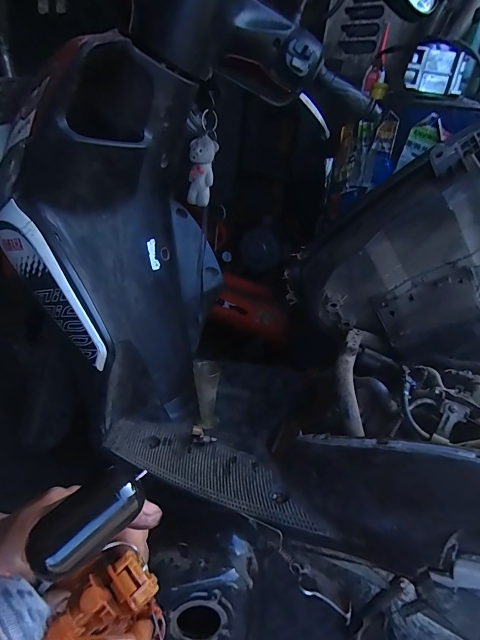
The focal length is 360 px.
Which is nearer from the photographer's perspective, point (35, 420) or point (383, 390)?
point (383, 390)

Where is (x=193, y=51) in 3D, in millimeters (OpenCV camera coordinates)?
(-69, -393, 523)

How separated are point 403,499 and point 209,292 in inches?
23.13

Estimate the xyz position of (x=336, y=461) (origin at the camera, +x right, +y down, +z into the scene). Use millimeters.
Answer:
(136, 199, 502)

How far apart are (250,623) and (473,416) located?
420 millimetres

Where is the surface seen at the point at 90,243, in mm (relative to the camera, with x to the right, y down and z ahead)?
(-239, -123, 571)

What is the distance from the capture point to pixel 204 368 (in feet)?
2.291

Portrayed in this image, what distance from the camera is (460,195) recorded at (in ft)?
1.711

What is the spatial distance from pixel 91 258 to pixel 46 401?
0.718 metres

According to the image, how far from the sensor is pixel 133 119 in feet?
1.837

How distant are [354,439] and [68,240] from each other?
0.512 metres

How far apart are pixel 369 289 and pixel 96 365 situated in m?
0.470

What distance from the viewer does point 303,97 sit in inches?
26.24

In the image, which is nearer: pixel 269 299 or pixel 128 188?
pixel 128 188

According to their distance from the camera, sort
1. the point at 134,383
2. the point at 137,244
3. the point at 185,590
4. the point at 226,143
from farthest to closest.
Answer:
the point at 226,143, the point at 134,383, the point at 137,244, the point at 185,590

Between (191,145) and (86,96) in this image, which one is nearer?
(86,96)

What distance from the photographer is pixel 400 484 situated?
17.36 inches

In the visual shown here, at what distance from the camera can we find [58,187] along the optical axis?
0.509 m

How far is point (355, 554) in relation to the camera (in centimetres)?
45.7

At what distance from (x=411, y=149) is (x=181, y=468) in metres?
0.774

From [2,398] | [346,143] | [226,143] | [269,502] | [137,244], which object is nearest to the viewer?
[269,502]

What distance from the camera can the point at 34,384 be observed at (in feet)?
3.558

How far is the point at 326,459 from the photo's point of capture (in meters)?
0.512
